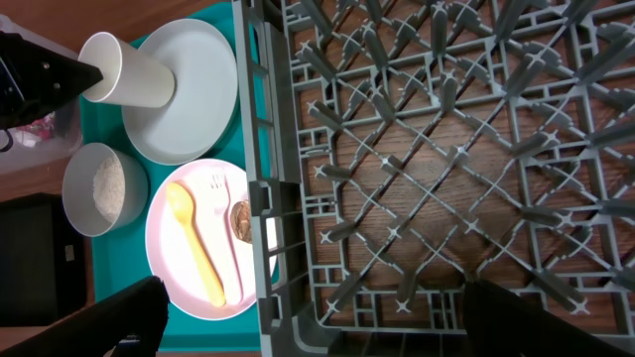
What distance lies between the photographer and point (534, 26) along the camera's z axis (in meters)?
0.273

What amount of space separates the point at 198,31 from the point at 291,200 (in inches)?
10.10

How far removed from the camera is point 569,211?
244 mm

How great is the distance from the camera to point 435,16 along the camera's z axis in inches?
9.15

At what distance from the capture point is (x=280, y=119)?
12.31 inches

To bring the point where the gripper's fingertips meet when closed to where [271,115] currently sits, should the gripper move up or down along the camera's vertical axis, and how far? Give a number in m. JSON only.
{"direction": "up", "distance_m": 0.093}

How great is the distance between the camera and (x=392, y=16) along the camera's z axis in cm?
32.6

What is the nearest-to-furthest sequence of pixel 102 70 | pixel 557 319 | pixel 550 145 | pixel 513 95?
pixel 557 319 < pixel 550 145 < pixel 513 95 < pixel 102 70

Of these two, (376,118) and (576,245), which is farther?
(376,118)

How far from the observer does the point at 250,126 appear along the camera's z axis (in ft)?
0.887

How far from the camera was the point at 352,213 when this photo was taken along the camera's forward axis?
1.082 ft

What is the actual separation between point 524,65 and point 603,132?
3.66 inches

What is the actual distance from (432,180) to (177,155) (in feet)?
1.019

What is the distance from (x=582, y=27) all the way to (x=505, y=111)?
0.085m

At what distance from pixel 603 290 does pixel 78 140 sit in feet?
2.122

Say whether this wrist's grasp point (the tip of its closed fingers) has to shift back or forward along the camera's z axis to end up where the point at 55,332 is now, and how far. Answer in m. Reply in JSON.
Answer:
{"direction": "back", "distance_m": 0.034}

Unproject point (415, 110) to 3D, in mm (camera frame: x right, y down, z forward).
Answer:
(95, -63, 305)

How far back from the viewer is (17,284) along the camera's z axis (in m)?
0.523

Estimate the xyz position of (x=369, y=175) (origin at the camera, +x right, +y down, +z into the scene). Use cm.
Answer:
(5.5, -0.2, 32.5)

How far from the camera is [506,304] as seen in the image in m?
0.075

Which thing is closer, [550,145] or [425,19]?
[550,145]

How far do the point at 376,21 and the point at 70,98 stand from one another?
0.329 meters

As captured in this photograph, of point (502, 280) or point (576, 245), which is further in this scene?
point (502, 280)

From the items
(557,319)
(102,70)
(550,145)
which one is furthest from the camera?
(102,70)

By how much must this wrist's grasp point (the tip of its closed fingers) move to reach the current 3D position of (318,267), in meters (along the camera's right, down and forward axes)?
(0.004, 0.058, 0.236)

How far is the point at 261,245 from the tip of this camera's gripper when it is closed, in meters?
0.175

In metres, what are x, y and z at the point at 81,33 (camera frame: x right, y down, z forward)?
(-0.372, -0.229, 0.509)
